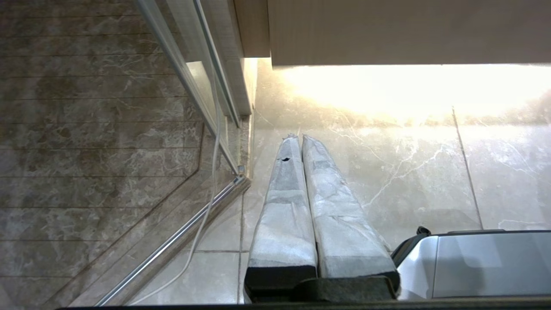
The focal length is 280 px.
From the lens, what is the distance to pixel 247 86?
630 mm

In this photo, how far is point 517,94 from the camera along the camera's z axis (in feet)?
2.570

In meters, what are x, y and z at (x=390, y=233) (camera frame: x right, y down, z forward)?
(0.279, 0.170, 0.657)

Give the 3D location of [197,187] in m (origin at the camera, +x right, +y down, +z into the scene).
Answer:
(-0.175, 0.063, 0.665)

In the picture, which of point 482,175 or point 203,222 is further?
point 482,175

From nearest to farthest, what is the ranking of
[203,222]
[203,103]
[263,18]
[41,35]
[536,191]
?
[203,103], [263,18], [203,222], [536,191], [41,35]

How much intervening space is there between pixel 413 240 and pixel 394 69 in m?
0.571

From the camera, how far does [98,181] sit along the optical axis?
0.669 meters

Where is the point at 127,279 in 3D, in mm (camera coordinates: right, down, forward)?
(-298, 245, 584)

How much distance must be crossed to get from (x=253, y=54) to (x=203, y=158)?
0.281 m

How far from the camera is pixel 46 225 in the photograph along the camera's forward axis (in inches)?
25.04

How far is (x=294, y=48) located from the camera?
1.847 feet

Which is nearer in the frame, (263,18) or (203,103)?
(203,103)

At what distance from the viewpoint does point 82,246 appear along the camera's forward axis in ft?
2.017

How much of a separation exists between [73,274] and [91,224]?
0.341 ft

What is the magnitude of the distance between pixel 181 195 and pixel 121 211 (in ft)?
0.446

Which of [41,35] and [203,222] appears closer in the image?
[203,222]

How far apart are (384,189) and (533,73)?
57.9cm

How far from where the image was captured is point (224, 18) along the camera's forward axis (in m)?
0.438

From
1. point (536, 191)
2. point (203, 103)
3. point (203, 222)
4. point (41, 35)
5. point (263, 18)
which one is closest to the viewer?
point (203, 103)

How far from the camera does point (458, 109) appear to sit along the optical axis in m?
0.766

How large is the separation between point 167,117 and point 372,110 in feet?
1.810

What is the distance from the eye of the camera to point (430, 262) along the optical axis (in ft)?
1.361
